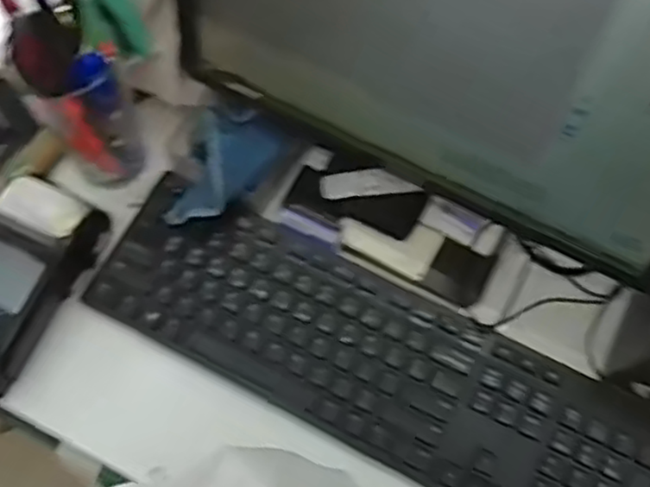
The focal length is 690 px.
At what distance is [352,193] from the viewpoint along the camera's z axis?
561mm

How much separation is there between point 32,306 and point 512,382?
351 millimetres

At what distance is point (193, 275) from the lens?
20.84 inches

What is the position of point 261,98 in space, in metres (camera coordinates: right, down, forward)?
(-0.046, -0.105, 0.502)

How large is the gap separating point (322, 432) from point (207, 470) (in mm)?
134

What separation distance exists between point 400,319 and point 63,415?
0.253 m

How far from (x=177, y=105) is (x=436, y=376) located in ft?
0.983

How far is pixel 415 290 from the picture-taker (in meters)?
0.542

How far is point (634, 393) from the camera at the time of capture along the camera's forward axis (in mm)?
498

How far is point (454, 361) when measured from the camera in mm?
506

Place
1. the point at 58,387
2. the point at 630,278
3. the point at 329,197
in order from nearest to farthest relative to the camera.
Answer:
the point at 630,278, the point at 58,387, the point at 329,197

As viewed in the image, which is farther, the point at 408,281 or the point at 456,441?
the point at 408,281

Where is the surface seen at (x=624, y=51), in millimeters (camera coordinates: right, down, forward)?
(148, -95, 339)

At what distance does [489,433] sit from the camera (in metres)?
0.491

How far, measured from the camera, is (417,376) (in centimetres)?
50.2

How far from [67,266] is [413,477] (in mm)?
296

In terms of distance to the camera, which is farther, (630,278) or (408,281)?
(408,281)

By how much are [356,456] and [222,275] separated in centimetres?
16.8

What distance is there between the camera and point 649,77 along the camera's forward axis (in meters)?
0.344

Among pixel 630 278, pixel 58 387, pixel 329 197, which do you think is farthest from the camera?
pixel 329 197

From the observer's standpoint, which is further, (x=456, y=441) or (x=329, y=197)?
(x=329, y=197)

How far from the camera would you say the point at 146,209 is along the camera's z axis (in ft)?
1.825

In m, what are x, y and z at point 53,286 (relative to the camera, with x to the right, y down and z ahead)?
(-0.200, 0.032, 0.511)
